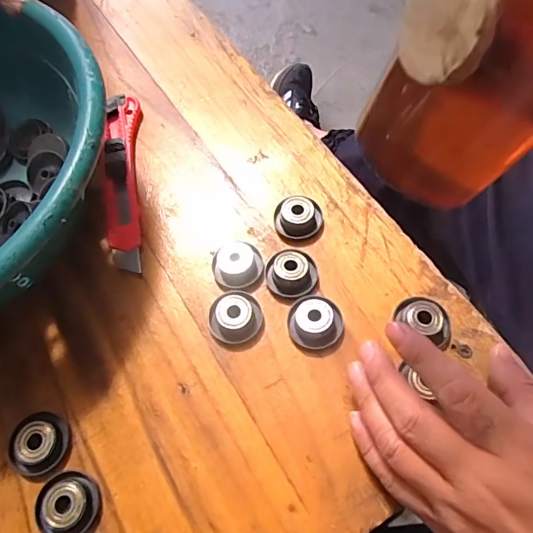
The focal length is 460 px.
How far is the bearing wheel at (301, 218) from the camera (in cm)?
30.7
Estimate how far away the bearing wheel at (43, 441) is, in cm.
25.4
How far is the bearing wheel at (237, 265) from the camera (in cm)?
29.3
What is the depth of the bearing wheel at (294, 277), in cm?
28.8
